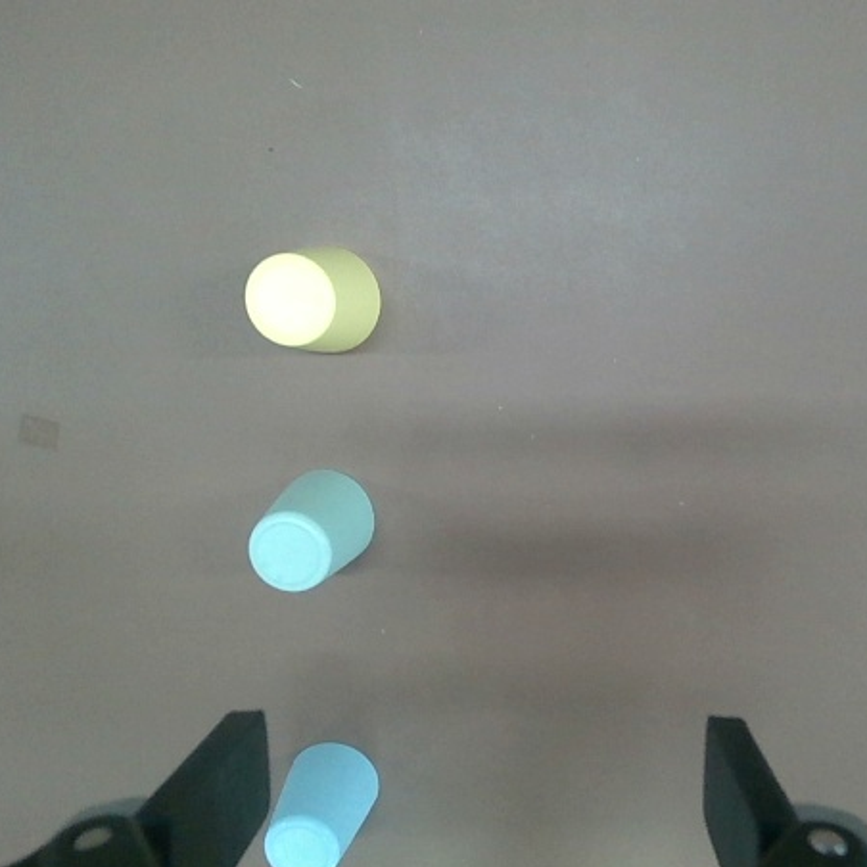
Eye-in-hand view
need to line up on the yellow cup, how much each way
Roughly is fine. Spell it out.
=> left five inches; up five inches
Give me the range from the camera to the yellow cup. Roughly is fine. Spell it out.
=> eighteen inches
